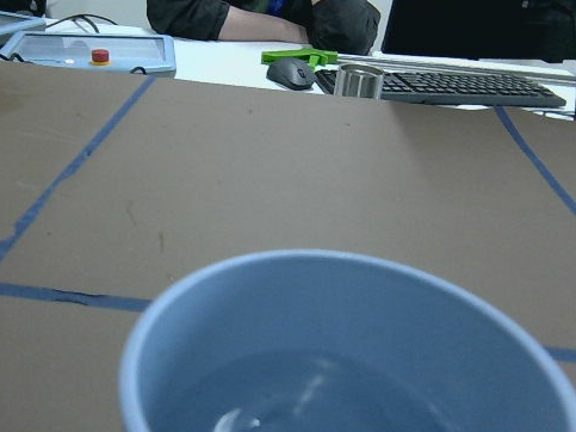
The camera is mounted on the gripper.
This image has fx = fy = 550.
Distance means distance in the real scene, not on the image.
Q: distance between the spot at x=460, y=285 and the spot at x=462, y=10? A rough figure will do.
46 centimetres

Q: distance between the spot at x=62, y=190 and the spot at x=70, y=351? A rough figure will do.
17 centimetres

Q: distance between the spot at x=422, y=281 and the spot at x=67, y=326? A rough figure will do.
18 centimetres

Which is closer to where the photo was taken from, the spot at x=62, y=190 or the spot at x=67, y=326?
the spot at x=67, y=326

